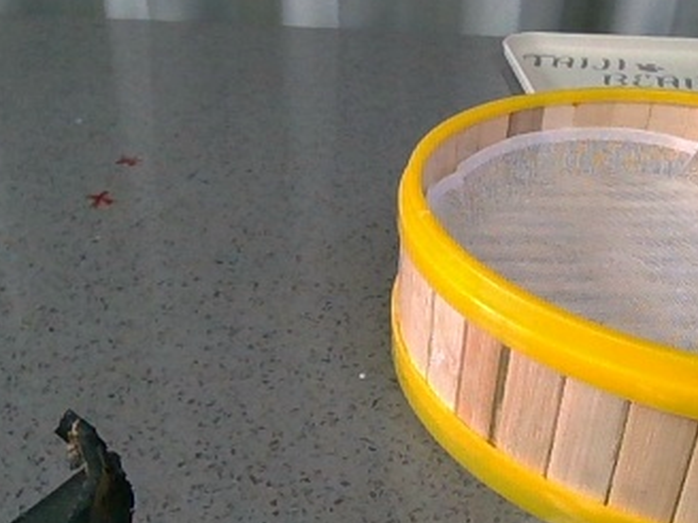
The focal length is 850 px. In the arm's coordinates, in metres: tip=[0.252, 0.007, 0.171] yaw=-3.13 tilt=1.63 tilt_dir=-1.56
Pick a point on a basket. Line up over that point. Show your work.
Basket: at (688, 460)
Spot straight below the gripper: below the image
Gap right in the image ≈ 0.066 m
Gap up in the image ≈ 0.094 m
Image right, in the arm's axes = (cos(yaw), sin(yaw)) = (cos(-3.13), sin(-3.13)) = (-1.000, -0.012)
Image up, in the arm's axes = (-sin(yaw), cos(yaw)) = (0.012, -1.000)
Move = gap right × image right + gap up × image up = 0.066 × (-1.000, -0.012) + 0.094 × (0.012, -1.000) = (-0.065, -0.095) m
New position = tip + move = (0.252, 0.007) + (-0.065, -0.095) = (0.187, -0.088) m
Length of the move = √((-0.065)² + (-0.095)²) = 0.115 m
Lined up before the move (within 0.02 m)? 0.115 ≥ 0.02, so no
